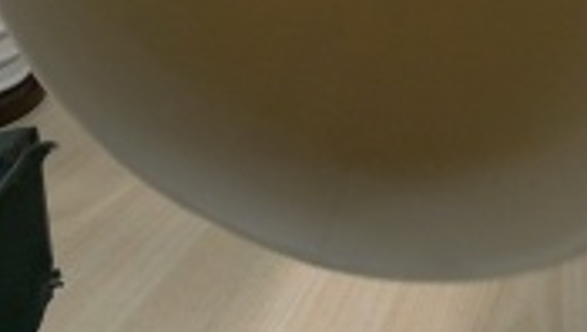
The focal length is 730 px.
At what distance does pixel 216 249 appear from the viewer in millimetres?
288

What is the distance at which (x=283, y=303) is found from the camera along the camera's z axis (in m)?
0.266

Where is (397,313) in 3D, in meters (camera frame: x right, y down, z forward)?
(0.037, 0.052, 0.266)

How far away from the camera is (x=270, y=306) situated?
10.36 inches

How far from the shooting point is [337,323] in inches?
10.21

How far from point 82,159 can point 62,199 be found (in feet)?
0.107

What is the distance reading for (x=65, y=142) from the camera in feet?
1.137

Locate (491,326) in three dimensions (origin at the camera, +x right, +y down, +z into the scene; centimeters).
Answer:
(7.0, 5.6, 26.2)

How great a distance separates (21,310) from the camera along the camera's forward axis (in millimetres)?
92

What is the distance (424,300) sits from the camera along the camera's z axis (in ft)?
0.893

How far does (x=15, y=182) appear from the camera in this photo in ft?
0.290

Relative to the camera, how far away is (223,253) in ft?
0.938

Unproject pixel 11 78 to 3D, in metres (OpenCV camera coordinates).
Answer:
(-0.142, -0.044, 0.360)
